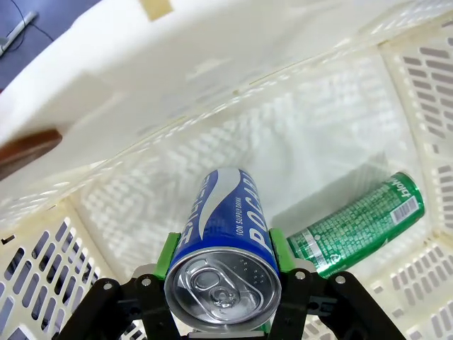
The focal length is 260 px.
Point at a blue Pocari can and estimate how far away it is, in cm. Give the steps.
Location: (225, 219)
Edges: (172, 256), (272, 244)
Apparent size = √((272 - 172)² + (256 - 244)²) = 101 px
Real size ≈ 4.6 cm
Depth = focal length · real size / apparent size = 260 · 4.6 / 101 = 11.8 cm
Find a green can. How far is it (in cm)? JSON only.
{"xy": [357, 224], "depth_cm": 18.9}
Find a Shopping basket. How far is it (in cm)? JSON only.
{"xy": [333, 92], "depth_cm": 21.2}
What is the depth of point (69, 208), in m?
0.224
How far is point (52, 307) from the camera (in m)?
0.148
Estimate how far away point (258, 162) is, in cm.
22.4
